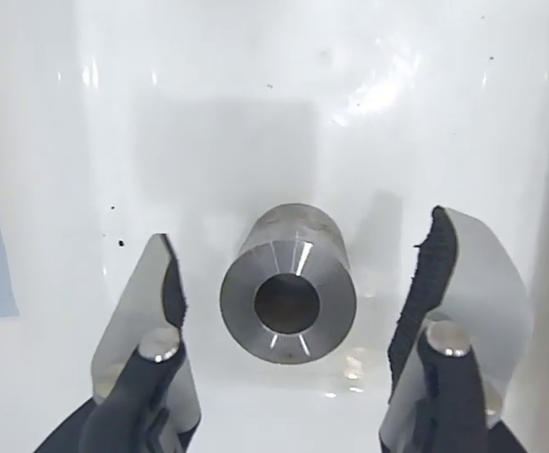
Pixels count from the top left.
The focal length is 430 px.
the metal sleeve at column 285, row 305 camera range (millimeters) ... 117
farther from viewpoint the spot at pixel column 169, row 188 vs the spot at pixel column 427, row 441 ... spot at pixel column 169, row 188
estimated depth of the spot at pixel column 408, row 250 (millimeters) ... 157
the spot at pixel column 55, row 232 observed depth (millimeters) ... 169
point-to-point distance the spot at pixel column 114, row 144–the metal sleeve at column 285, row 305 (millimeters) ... 91
